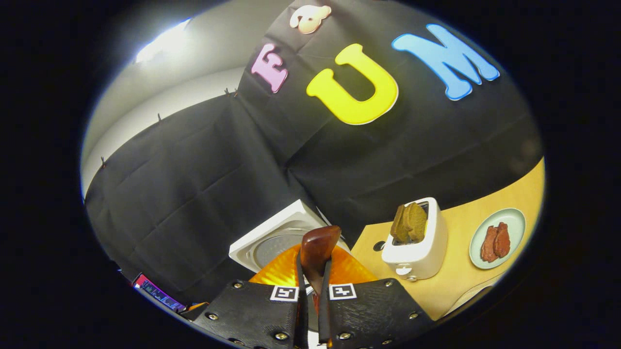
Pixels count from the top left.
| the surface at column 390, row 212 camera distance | 58.4 centimeters |
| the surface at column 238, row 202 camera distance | 89.5 centimeters |
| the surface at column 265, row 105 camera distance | 71.7 centimeters |
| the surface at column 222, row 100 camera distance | 85.2 centimeters |
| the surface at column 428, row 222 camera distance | 26.0 centimeters |
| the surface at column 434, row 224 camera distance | 24.3 centimeters |
